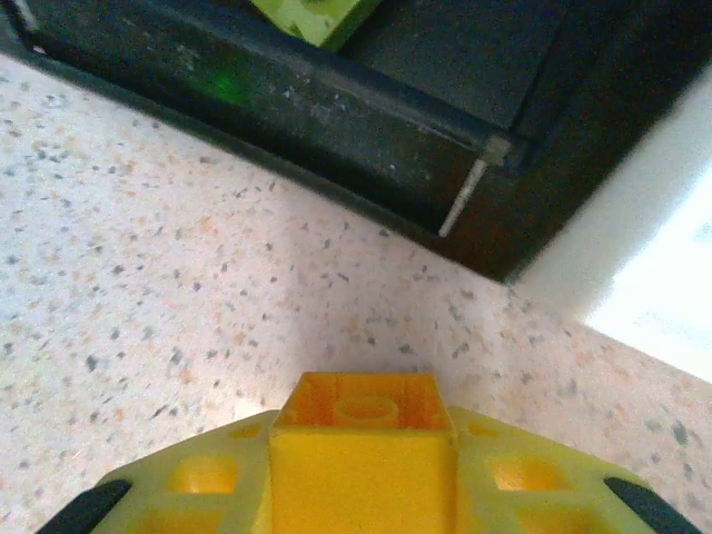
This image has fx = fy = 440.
how far forward must the claw go to be level with the black bin at (335, 100)
Report lengths in cm. Digits only.
0.5

What is the depth value of the white bin at (656, 268) in cm? Digits only.
6.0

how far is the white bin at (656, 268) off the gripper centerline, left or right in cm?
right 4.0

Where does the black bin at (335, 100) sit laterally compared with the fingertips in cm?
left 0.5

Which way, up or down in the wrist camera picture, should the jaws move so they point straight at the white bin at (656, 268)?
up

